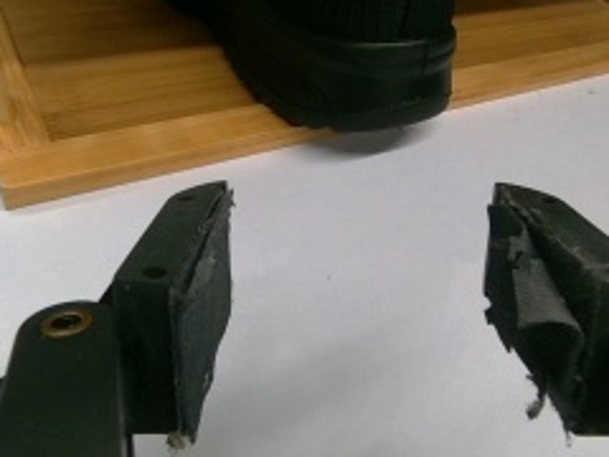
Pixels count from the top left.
Q1. Pixel (422, 234) further away than pixel (353, 366)?
A: Yes B: No
A1. A

Q2. Checking: how far is pixel (6, 341) from my camera right now?
A: 16 centimetres B: 4 centimetres C: 8 centimetres D: 2 centimetres
A2. A

Q3. How much farther off is pixel (183, 97) than pixel (458, 275)?
A: 4 centimetres B: 14 centimetres C: 7 centimetres D: 2 centimetres
A3. A

Q4. Which is at a greater distance from the camera, pixel (392, 6) or pixel (216, 120)?
A: pixel (216, 120) B: pixel (392, 6)
A4. A

Q5. how far apart pixel (183, 97) and pixel (6, 341)
A: 53 centimetres B: 6 centimetres C: 26 centimetres D: 13 centimetres
A5. D

